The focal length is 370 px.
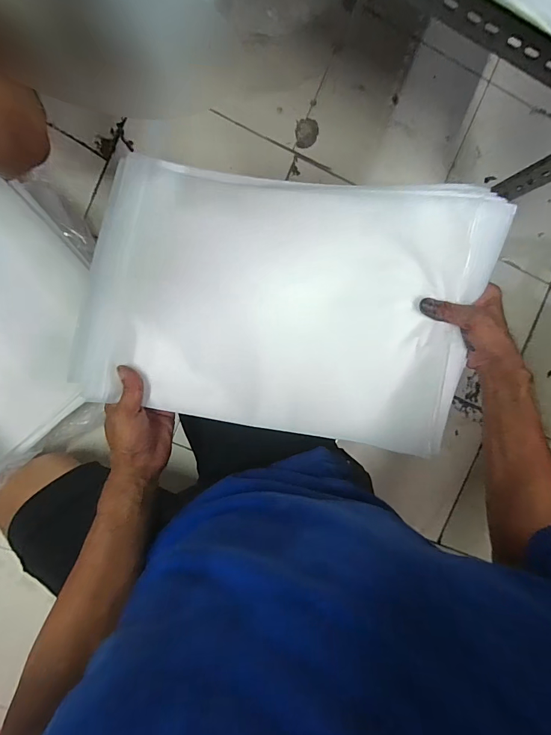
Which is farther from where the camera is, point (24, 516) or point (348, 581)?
point (24, 516)

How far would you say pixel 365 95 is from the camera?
699mm

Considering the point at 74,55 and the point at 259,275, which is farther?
the point at 74,55

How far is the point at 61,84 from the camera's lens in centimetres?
52.5

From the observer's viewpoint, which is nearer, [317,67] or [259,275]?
[259,275]

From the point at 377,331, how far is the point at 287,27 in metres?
0.52

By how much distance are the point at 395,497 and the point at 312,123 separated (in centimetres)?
76.7

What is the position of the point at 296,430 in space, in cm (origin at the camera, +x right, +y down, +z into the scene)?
(2.7, 7.9, 46.7)

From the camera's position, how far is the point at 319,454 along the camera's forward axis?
471 millimetres

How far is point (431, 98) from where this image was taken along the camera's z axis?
2.331 ft

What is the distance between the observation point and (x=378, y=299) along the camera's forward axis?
0.46 metres

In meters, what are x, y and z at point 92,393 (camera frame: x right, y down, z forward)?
(-0.199, 0.028, 0.406)

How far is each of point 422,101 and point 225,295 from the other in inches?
23.32

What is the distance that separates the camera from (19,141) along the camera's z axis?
0.40m

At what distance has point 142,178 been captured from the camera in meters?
0.44

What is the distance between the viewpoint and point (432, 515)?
79.8 centimetres

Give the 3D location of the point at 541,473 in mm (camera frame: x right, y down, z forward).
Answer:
(274, 109, 385)

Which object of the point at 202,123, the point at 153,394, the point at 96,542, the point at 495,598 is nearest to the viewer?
the point at 495,598

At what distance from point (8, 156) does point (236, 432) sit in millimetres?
403

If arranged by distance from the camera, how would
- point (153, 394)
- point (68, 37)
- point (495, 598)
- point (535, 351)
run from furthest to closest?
1. point (535, 351)
2. point (68, 37)
3. point (153, 394)
4. point (495, 598)

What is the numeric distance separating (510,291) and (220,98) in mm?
674

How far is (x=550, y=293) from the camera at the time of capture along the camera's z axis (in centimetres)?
77.1

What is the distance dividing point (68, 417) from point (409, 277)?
598 millimetres
